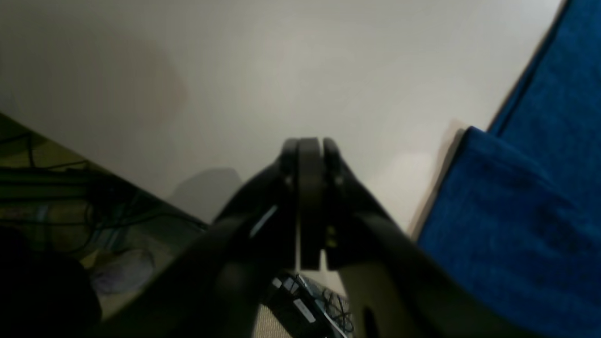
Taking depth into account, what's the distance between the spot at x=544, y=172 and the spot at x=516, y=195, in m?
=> 0.024 meters.
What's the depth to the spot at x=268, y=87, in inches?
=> 7.3 inches.
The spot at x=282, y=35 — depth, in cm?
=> 18.9 centimeters.
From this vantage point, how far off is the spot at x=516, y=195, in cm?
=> 18.1 centimeters.
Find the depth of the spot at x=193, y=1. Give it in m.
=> 0.191 meters.
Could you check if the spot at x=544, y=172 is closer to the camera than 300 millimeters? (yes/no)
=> Yes.
